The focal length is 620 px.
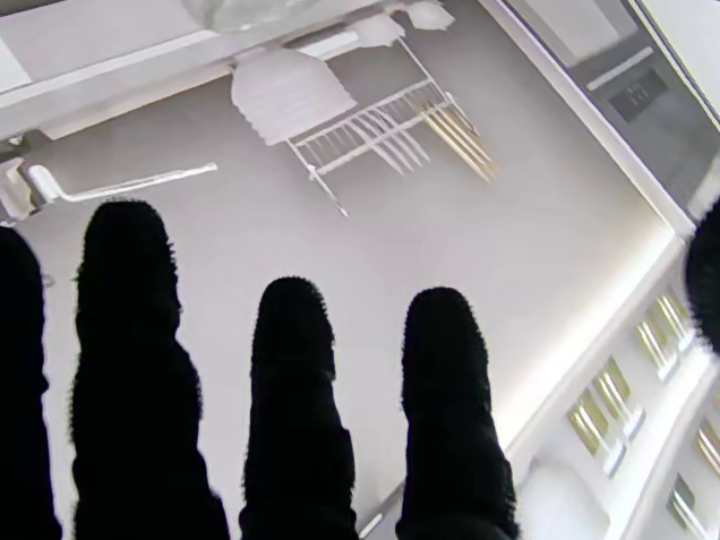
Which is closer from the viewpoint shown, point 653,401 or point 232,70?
point 232,70

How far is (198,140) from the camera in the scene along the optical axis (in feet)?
1.484

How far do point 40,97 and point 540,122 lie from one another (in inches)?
20.42

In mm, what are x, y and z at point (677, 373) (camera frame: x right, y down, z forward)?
(315, 103, 692)

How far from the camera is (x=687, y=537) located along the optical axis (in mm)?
622

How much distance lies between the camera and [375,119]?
0.557 metres

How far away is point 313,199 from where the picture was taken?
1.593ft

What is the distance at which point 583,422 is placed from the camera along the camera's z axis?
1.901 ft

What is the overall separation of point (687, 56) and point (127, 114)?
0.937 metres

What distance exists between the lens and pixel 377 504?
426mm

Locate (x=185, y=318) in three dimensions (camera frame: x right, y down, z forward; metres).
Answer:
(-0.116, 0.032, 0.398)

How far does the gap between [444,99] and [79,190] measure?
0.373 m

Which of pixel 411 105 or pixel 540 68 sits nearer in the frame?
pixel 411 105

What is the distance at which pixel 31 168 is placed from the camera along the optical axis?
0.380 metres

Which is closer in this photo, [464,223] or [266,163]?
[266,163]

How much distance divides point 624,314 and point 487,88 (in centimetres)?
26.6

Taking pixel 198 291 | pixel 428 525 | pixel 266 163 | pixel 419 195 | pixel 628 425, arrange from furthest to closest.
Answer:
pixel 628 425, pixel 419 195, pixel 266 163, pixel 198 291, pixel 428 525

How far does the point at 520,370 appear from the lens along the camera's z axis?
553 mm

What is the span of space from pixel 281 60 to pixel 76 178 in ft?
0.692

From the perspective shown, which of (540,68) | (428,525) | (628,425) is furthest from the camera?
(540,68)

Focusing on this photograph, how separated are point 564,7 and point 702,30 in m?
0.314

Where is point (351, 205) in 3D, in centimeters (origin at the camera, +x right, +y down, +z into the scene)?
(-0.8, -5.3, 50.6)

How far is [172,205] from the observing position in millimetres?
422
